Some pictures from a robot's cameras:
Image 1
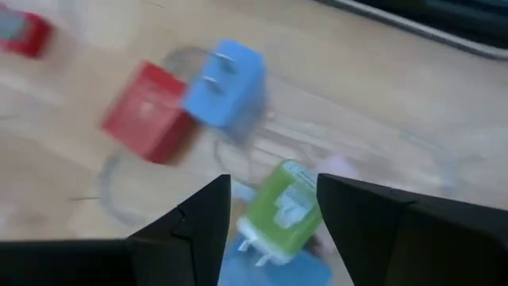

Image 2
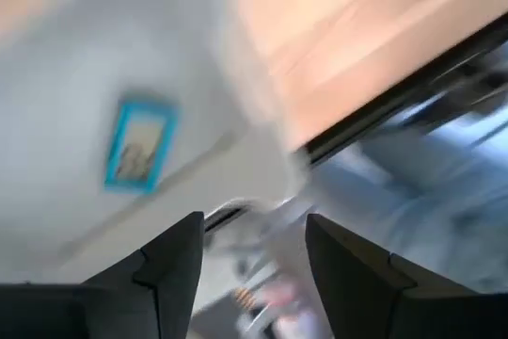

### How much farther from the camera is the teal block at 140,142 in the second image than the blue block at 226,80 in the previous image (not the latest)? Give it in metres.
0.070 m

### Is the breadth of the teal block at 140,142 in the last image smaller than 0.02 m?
no

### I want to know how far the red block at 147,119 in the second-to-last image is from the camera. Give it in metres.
0.159 m

